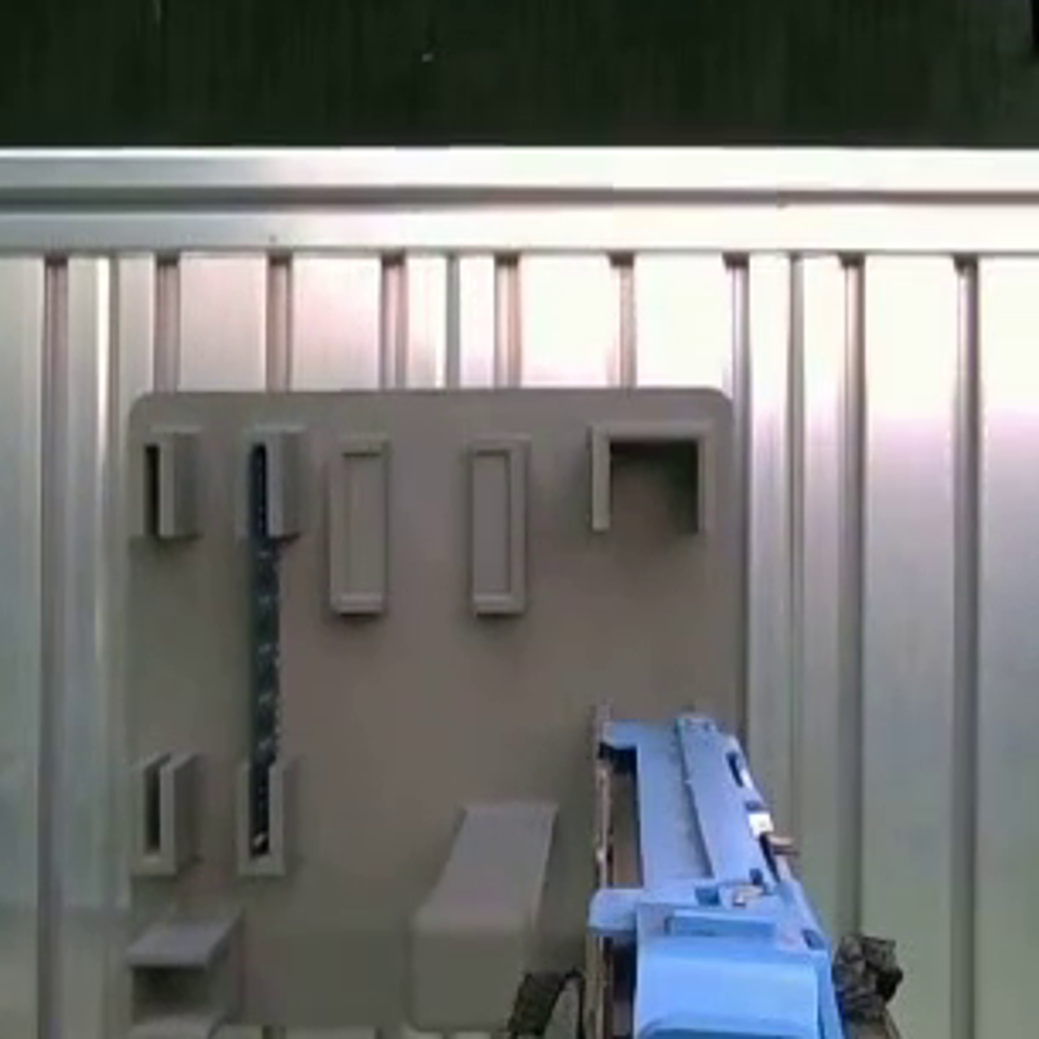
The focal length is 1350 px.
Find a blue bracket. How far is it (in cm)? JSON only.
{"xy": [737, 1010], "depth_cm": 12.3}
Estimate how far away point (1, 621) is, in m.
0.47
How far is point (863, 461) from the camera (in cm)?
46.5
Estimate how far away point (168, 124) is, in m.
1.27
